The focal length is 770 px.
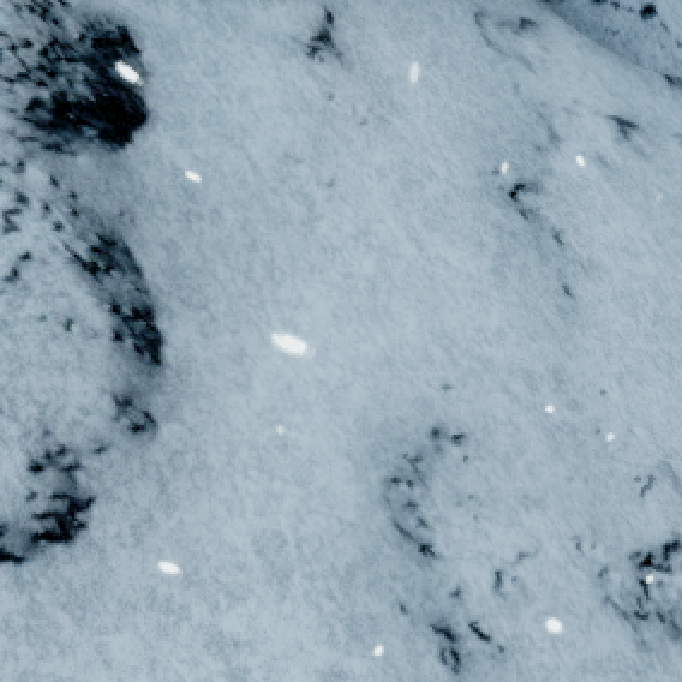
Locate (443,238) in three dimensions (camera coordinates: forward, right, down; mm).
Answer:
(5248, 687, -634)

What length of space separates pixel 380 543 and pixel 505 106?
164 inches

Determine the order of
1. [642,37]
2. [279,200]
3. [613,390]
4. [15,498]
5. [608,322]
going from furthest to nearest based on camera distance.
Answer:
[642,37], [608,322], [613,390], [279,200], [15,498]

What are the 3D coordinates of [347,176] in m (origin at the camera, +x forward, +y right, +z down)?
(5.12, 0.05, -1.00)

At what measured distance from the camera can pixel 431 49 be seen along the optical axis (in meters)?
6.49

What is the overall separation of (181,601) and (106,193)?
2.06 metres

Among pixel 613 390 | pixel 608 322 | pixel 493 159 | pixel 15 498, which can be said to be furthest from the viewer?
pixel 493 159

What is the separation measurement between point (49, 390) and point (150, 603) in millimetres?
991

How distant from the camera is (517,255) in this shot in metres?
5.48

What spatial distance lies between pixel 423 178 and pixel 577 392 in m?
1.81

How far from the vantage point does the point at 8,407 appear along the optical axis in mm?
3140

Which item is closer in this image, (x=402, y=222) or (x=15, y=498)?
(x=15, y=498)

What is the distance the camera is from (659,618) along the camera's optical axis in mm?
4076

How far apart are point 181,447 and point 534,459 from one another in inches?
82.4

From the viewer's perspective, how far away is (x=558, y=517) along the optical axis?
4205 mm

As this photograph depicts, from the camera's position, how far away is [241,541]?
337 centimetres

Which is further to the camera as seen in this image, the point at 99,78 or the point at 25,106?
the point at 99,78

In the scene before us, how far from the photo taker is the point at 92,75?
14.2 ft

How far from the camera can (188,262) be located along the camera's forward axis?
161 inches

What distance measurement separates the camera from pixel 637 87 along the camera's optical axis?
25.3ft

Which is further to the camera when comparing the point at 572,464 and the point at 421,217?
the point at 421,217

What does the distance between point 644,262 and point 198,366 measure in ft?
12.9

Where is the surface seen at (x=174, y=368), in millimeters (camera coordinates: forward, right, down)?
(3679, -781, 156)
